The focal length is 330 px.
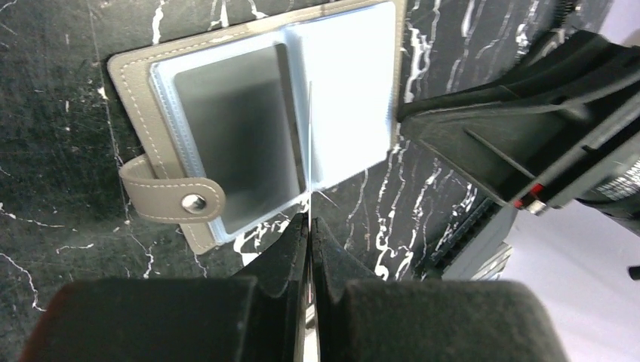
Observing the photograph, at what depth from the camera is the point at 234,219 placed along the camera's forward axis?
0.171m

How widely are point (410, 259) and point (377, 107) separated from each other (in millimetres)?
226

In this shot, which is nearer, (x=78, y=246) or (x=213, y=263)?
(x=78, y=246)

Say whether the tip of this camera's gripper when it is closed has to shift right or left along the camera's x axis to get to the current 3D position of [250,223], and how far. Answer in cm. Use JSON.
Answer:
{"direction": "left", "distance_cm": 3.3}

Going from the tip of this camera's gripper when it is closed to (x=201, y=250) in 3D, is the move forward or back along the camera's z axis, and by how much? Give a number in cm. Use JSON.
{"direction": "forward", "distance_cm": 2.6}

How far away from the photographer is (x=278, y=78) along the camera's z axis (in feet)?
0.500

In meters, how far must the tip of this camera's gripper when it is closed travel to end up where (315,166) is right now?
0.050

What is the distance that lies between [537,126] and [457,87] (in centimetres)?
10.8

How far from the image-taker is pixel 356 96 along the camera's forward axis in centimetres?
18.7

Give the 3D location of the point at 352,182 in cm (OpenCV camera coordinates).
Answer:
(2.8, -0.2, 24.1)

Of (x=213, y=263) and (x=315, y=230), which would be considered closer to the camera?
(x=315, y=230)

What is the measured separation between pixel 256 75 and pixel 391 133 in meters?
0.115

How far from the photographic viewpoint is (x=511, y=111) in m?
0.176

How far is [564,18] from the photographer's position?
0.339 metres

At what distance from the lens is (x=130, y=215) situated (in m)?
0.149

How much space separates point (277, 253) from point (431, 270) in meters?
0.362

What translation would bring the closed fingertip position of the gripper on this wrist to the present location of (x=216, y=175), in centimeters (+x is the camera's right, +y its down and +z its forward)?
(-4.3, -2.2, 0.3)

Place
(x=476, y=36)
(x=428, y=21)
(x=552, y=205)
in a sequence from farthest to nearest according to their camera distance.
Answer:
(x=476, y=36) > (x=428, y=21) > (x=552, y=205)

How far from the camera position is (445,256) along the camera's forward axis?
0.404m

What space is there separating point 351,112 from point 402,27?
0.066 metres

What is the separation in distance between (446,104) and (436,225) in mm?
198

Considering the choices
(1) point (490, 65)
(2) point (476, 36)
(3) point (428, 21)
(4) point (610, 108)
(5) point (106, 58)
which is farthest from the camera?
(1) point (490, 65)

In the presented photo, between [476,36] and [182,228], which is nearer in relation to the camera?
[182,228]

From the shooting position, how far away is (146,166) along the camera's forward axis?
14.1 centimetres

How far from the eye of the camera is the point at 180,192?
12.8 centimetres

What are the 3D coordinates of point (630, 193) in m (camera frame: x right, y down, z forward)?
(0.188, 0.005, 0.191)

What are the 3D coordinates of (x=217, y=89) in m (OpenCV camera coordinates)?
(-0.040, -0.040, 0.136)
